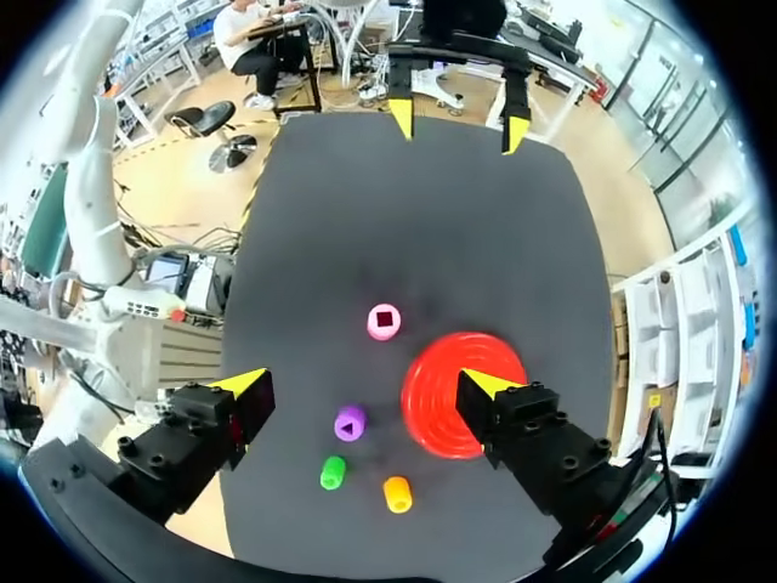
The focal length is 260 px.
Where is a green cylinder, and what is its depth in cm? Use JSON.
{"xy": [333, 473], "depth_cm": 23.4}
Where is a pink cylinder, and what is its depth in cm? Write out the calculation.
Position in the image: (384, 318)
Opposite edges: (383, 304), (383, 340)
Span in the image = 340 - 304 = 36 px
True span: about 4.1 cm
Distance = focal length * true span / span in the image = 260 * 4.1 / 36 = 29.6 cm
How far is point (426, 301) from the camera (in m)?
0.335
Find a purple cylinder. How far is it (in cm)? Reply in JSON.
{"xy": [352, 419], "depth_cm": 24.4}
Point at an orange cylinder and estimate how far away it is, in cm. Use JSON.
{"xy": [397, 492], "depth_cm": 23.4}
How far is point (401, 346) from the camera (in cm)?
31.8
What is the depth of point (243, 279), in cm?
34.5
